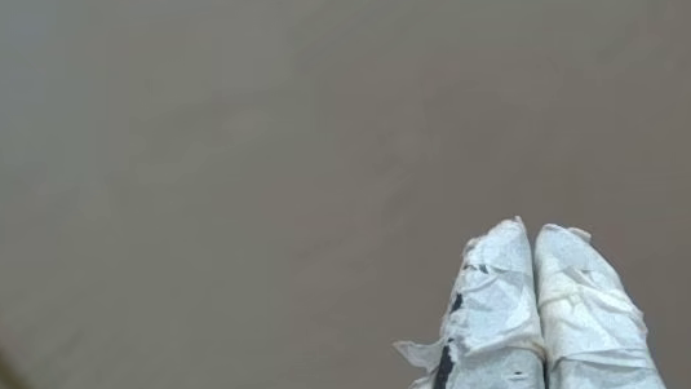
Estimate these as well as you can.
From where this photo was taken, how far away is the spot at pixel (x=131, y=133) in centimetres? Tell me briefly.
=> Around 51 cm.
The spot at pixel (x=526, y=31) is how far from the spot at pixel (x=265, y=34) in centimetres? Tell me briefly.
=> That's roughly 17 cm.
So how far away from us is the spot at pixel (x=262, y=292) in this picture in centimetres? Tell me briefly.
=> Looks like 54 cm.
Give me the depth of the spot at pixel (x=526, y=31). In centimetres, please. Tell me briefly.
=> Close to 57 cm.
